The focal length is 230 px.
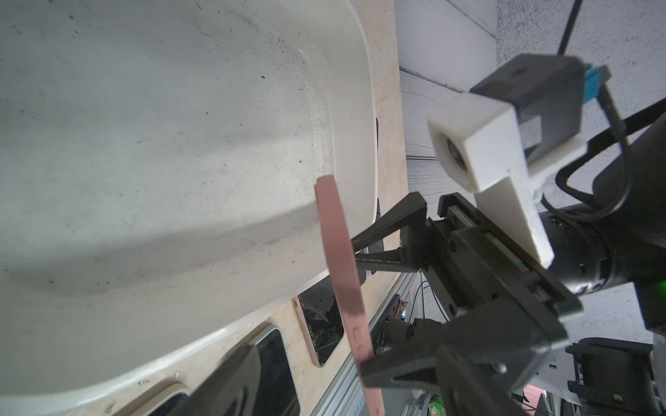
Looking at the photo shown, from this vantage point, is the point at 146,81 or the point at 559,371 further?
the point at 559,371

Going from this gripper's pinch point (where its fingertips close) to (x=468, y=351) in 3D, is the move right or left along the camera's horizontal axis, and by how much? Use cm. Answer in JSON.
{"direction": "right", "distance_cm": 5.6}

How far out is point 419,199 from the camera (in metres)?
0.168

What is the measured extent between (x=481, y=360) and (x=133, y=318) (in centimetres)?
22.9

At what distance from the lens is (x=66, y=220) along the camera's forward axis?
0.145 metres

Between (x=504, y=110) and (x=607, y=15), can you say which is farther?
(x=607, y=15)

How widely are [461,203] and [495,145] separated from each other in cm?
7.9

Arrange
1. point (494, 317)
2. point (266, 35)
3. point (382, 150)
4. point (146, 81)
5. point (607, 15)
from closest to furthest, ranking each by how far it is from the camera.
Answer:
point (494, 317), point (146, 81), point (266, 35), point (382, 150), point (607, 15)

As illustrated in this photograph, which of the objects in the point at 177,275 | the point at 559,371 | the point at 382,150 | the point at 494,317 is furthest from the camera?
the point at 382,150

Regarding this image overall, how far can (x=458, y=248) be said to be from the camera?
0.141 meters

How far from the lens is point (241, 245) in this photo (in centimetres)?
24.8

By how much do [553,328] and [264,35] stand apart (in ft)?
1.063

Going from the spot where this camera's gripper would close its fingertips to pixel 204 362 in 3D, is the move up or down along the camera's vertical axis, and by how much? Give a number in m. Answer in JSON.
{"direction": "down", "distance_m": 0.081}

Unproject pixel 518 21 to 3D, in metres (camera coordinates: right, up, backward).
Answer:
(0.553, 0.573, -0.723)

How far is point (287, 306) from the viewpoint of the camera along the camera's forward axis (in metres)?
0.313

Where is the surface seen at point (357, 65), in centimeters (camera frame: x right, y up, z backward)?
(2.2, 18.1, -29.6)

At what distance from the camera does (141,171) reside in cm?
17.5

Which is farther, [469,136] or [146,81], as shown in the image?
[146,81]

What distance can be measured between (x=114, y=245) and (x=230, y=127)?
132 millimetres

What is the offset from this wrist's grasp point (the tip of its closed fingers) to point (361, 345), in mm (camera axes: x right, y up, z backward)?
(10, -7, -16)

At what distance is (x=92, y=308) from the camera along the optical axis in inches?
6.22

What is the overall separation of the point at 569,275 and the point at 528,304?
5.0cm

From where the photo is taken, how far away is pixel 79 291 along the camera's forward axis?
152 millimetres

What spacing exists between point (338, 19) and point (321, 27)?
0.021m

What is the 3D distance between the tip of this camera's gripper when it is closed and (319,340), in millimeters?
295

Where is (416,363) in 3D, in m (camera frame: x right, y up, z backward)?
(0.036, -0.064, -0.110)

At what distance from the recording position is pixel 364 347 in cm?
11.2
